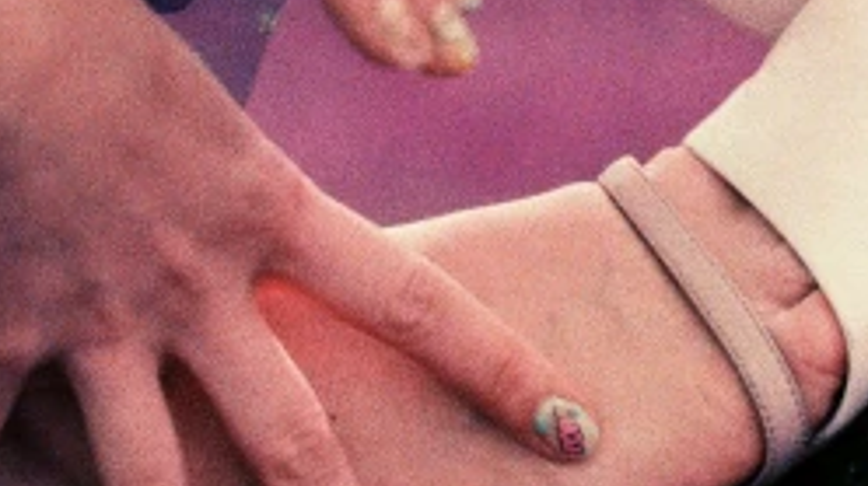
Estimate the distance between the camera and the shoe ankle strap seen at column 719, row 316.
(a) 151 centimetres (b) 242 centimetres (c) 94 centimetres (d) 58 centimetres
d
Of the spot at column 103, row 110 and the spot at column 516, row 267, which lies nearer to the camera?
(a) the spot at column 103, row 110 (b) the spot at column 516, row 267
a
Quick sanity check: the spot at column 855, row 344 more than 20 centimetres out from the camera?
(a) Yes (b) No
a
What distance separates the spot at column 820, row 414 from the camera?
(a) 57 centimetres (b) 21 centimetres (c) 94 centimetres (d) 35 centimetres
a
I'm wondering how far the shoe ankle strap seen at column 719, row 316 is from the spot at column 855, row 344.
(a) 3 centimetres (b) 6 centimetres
a
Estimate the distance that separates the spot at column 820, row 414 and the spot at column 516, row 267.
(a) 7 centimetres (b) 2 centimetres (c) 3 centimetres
a
